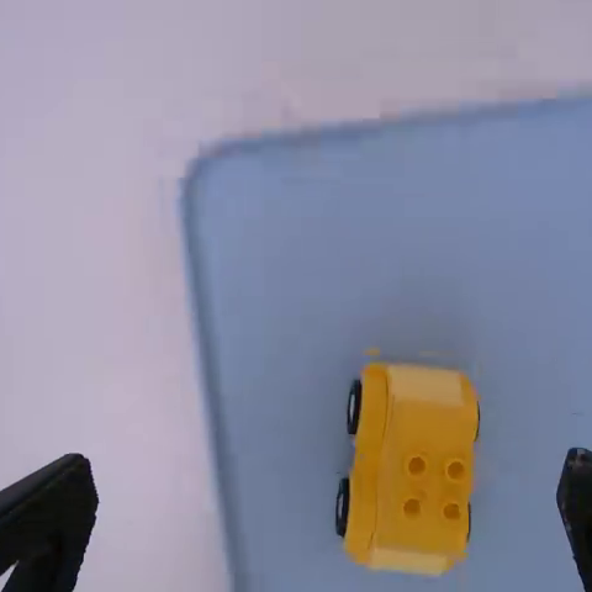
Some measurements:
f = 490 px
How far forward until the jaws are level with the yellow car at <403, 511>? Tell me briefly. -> 6.1 centimetres or so.
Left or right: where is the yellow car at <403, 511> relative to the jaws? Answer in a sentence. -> For the yellow car at <403, 511>, it's right.
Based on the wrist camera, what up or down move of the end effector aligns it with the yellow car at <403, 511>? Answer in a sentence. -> Move 8.0 centimetres down.
